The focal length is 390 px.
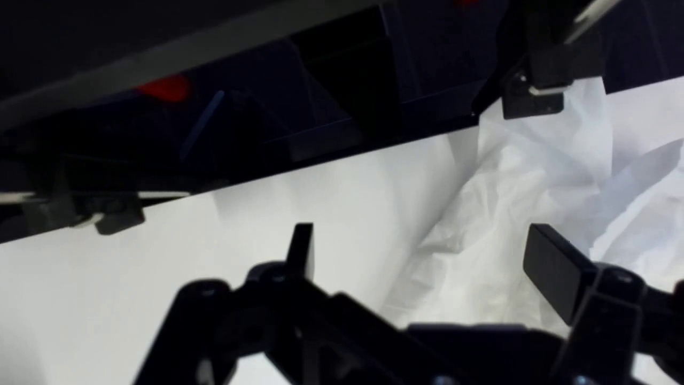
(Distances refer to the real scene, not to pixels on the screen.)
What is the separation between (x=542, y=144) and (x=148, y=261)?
0.842 feet

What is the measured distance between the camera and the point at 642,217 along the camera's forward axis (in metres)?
0.217

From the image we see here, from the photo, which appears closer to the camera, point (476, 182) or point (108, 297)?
point (476, 182)

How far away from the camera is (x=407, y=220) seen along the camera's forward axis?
23.5cm

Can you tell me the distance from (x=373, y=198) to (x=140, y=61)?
159 millimetres

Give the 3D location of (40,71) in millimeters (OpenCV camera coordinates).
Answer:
(-77, -31, 100)

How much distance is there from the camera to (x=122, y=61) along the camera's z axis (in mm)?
97

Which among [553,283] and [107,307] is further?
[107,307]

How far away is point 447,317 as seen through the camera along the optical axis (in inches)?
9.18

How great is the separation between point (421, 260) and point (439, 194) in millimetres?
41

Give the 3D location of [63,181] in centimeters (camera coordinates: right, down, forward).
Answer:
(-10.5, -0.5, 14.7)

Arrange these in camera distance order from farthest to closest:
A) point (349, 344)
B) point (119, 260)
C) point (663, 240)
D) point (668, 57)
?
point (668, 57) > point (119, 260) > point (663, 240) > point (349, 344)

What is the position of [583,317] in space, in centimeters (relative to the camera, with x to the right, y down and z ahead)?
(5.5, 2.8, 9.0)

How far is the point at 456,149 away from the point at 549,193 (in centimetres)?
5.8

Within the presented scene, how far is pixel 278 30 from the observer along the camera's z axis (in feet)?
0.330

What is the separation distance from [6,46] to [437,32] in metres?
0.936

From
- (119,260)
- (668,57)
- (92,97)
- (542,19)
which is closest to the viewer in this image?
(92,97)

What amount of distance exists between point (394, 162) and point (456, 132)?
40mm

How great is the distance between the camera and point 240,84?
42.78 inches

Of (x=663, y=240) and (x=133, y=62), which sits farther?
(x=663, y=240)

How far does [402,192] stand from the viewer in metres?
0.234

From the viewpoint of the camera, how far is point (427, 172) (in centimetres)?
23.1

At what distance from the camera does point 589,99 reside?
225 mm
